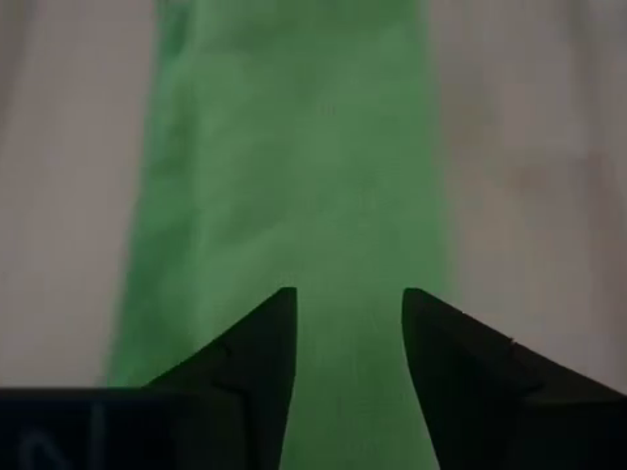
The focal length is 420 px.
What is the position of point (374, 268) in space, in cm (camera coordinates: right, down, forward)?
(2.3, 1.3, 15.9)

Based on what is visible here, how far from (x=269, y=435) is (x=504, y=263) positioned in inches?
4.94

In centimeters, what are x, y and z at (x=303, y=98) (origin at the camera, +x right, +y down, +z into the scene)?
(-0.4, -5.8, 18.0)

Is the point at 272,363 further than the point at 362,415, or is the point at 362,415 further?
the point at 362,415

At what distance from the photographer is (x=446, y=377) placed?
8.1cm

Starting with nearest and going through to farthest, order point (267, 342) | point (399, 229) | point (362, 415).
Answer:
point (267, 342) < point (362, 415) < point (399, 229)

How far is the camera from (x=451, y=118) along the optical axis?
0.608 ft

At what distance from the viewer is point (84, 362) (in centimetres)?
13.8

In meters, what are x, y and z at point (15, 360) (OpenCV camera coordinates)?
(-0.096, 0.041, 0.136)

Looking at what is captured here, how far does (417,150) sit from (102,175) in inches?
4.93

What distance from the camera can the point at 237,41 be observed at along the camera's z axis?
0.186 metres

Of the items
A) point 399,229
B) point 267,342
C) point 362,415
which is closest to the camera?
point 267,342

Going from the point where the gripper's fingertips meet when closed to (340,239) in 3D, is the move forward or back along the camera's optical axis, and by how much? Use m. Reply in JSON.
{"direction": "forward", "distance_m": 0.052}

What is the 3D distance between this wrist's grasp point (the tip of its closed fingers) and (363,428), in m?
0.055

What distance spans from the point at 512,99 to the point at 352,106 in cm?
7.6

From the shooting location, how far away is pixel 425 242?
0.165m

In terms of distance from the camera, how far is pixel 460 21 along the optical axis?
204mm

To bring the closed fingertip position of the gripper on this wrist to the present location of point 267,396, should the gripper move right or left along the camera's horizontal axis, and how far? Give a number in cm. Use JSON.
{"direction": "left", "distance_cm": 2.0}

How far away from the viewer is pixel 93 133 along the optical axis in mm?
164

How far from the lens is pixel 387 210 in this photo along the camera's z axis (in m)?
0.168

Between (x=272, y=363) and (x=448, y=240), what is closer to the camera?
(x=272, y=363)

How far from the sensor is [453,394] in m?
0.078

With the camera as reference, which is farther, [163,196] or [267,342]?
[163,196]

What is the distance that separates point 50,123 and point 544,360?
0.181 meters

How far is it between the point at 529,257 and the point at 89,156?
17.7cm

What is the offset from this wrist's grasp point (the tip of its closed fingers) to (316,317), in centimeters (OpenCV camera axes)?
(-1.0, 1.0, 4.2)

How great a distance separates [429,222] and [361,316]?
0.156 ft
